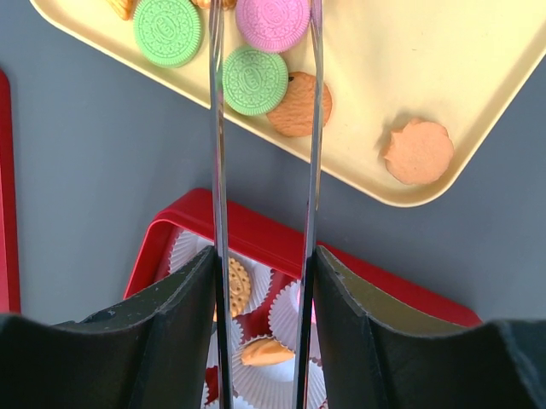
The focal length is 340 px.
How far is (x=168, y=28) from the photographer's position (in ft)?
0.684

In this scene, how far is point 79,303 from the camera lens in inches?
11.36

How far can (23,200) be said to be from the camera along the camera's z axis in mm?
265

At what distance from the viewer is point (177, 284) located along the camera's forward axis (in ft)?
0.318

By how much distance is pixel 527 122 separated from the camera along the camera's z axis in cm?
21.4

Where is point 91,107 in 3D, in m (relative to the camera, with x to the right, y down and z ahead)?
(-0.130, -0.072, 0.238)

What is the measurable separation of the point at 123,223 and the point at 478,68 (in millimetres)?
271

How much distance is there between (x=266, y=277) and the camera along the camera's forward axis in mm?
232

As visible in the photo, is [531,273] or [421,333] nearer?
[421,333]

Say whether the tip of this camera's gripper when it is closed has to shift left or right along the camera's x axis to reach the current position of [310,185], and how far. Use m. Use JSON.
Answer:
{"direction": "right", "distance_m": 0.030}

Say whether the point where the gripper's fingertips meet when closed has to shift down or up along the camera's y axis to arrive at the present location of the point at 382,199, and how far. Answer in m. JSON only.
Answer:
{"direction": "up", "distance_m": 0.025}

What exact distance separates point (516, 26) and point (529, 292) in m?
0.184

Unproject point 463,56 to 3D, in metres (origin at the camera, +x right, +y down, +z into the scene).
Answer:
(0.118, -0.094, 0.205)

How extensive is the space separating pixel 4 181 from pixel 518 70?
1.200ft

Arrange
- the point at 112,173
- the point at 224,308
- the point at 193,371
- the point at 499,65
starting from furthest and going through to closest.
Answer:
the point at 112,173 → the point at 499,65 → the point at 224,308 → the point at 193,371

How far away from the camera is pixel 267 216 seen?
0.816ft

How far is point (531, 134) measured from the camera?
8.47 inches

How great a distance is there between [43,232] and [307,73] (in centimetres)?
24.3

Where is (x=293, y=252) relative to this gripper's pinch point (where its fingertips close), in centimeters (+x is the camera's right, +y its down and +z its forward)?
(1.7, 0.9, 6.5)

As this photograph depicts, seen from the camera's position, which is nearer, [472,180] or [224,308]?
[224,308]

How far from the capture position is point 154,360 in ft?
0.215

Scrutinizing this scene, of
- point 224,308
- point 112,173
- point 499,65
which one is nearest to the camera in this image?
point 224,308

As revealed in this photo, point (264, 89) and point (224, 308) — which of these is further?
point (264, 89)

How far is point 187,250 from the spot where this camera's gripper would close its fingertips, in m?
0.104

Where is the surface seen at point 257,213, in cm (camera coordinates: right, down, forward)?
(-1.2, 0.5, 24.7)

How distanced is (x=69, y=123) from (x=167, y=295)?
214 millimetres

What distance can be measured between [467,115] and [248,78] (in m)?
0.143
